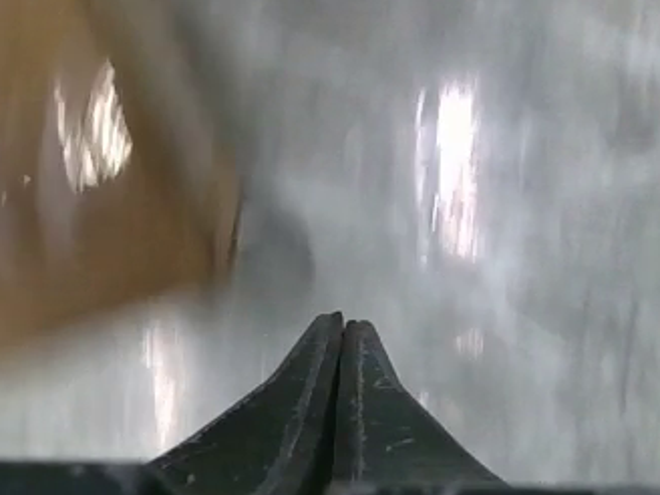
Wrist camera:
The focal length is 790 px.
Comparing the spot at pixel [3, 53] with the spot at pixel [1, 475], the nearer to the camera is the spot at pixel [1, 475].
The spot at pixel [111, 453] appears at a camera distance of 18.9 centimetres.
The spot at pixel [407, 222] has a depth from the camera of 17.9 centimetres.
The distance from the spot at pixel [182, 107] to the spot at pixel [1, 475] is 13.8 centimetres.
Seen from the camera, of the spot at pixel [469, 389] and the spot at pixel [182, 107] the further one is the spot at pixel [469, 389].
